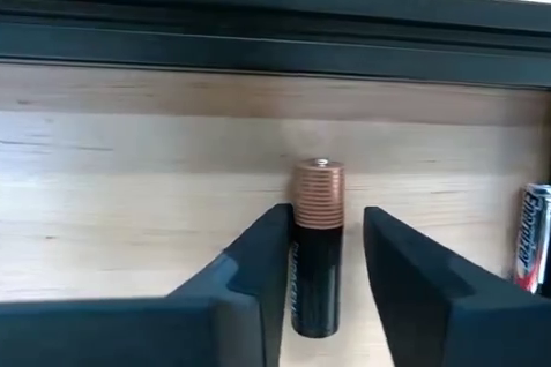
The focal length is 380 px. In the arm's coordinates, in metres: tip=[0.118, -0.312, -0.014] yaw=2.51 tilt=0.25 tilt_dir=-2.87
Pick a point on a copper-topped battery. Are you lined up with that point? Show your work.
Copper-topped battery: pixel (319, 172)
Spot straight below the gripper: (335, 224)
Gap right in the picture ≈ -0.007 m
Gap up in the picture ≈ 0.017 m
Picture right, in the arm's axes = (cos(yaw), sin(yaw)) = (cos(2.51), sin(2.51)) = (-0.807, 0.590)
Picture up, in the arm's axes = (-sin(yaw), cos(yaw)) = (-0.590, -0.807)
Move = gap right × picture right + gap up × picture up = -0.007 × (-0.807, 0.590) + 0.017 × (-0.590, -0.807) = (-0.004, -0.018) m
Goal = tip + move = (0.118, -0.312) + (-0.004, -0.018) = (0.114, -0.330) m
Distance to move = √((-0.004)² + (-0.018)²) = 0.018 m
Lined up (within 0.02 m)? 0.018 < 0.02, so yes
